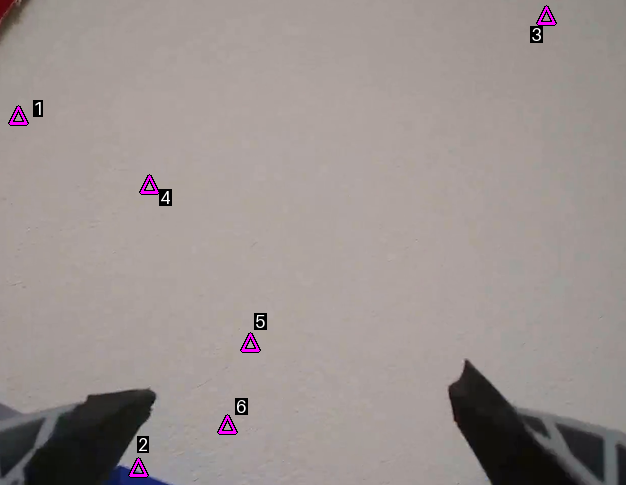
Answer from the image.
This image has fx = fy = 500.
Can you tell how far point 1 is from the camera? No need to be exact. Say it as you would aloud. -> fifty-one centimetres
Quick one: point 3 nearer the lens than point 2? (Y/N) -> N
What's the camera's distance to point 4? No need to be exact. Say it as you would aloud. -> fifty centimetres
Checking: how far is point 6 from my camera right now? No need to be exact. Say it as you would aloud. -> forty-five centimetres
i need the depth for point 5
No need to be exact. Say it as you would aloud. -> forty-seven centimetres
